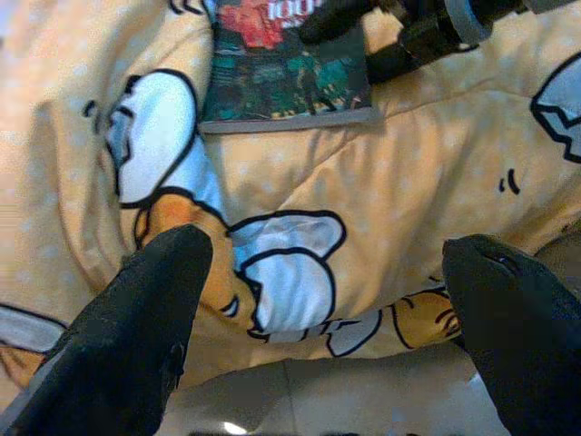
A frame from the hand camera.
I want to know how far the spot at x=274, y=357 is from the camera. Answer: Depth: 539 mm.
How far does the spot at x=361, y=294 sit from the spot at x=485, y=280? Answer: About 265 mm.
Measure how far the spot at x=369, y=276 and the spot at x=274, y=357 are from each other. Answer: Somewhere around 273 mm.
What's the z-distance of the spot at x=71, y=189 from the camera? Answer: 278 mm.
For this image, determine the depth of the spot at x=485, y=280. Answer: Its depth is about 83 mm.
